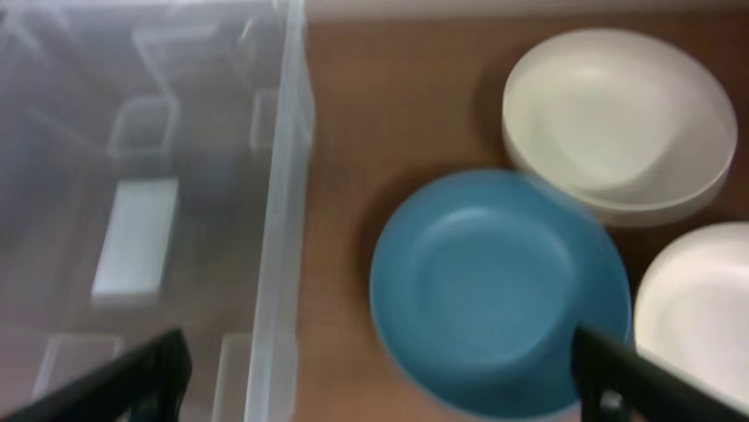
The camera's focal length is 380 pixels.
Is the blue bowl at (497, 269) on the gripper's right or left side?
Right.
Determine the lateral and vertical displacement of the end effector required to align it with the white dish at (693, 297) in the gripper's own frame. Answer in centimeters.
28.2 centimeters right, 13.6 centimeters down.
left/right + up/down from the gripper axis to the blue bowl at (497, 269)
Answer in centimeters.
11.7 centimeters right, 12.7 centimeters down.
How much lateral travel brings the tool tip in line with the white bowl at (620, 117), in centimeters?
27.2 centimeters right.
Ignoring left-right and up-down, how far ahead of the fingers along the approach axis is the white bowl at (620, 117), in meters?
0.349 meters.
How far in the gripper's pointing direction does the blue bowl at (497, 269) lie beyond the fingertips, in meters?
0.230 meters.
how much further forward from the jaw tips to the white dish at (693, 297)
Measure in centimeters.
19.9 centimeters.
